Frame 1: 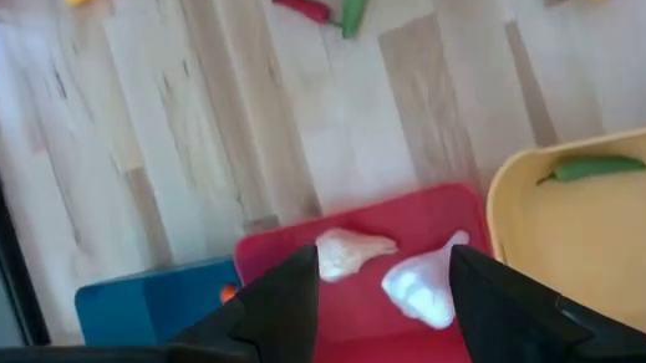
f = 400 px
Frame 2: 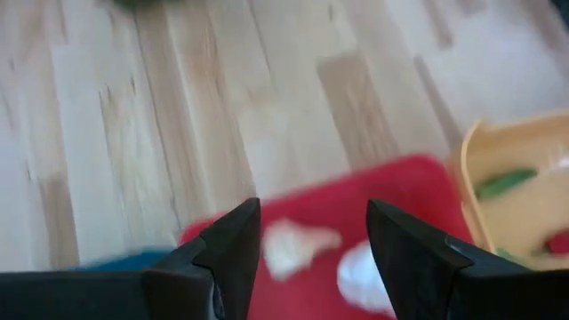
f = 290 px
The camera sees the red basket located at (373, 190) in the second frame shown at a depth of 0.25 m.
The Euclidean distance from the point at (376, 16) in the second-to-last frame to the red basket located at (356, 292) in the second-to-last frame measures 0.23 m.
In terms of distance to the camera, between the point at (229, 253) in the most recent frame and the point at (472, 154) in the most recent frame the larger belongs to the point at (472, 154) in the most recent frame.
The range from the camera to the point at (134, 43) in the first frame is 0.41 m.
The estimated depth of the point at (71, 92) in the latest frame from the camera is 0.30 m.
